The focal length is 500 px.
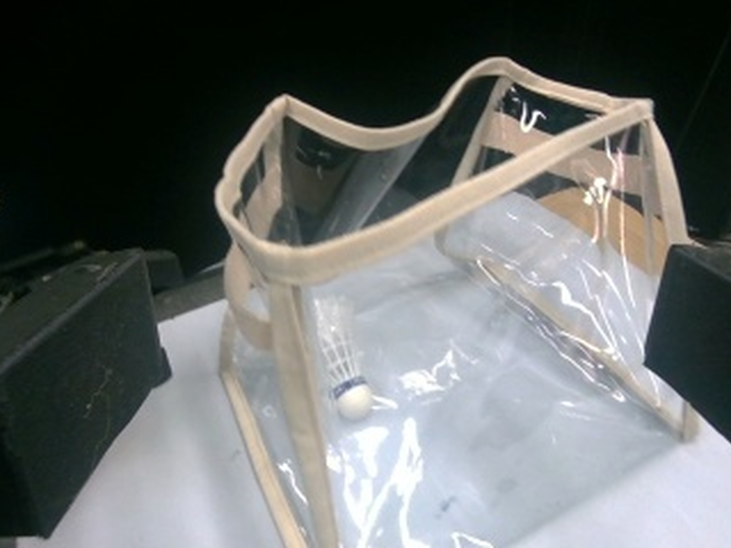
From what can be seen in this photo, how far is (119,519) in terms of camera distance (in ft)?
0.980

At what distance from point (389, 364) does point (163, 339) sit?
18.7 cm

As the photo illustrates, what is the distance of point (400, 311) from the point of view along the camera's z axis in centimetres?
41.3

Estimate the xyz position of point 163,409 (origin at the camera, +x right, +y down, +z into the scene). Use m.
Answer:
(-0.145, 0.098, 0.355)

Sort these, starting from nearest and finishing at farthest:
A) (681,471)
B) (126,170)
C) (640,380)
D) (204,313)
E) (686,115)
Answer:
(681,471), (640,380), (204,313), (126,170), (686,115)

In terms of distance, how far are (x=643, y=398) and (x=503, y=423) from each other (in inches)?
3.75

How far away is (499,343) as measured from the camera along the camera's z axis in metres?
0.378

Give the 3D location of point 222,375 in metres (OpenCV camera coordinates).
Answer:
(-0.106, 0.076, 0.371)

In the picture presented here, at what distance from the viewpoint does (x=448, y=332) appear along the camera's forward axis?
39.2 cm

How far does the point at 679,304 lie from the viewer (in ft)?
0.278

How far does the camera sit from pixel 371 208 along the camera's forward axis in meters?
0.304

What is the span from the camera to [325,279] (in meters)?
0.139

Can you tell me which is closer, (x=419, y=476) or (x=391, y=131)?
(x=391, y=131)

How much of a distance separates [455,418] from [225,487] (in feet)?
0.507

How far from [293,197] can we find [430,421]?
17.2 cm

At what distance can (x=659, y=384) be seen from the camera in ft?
1.098

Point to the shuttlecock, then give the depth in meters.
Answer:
(346, 371), 0.357 meters

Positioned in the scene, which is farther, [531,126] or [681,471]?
[531,126]
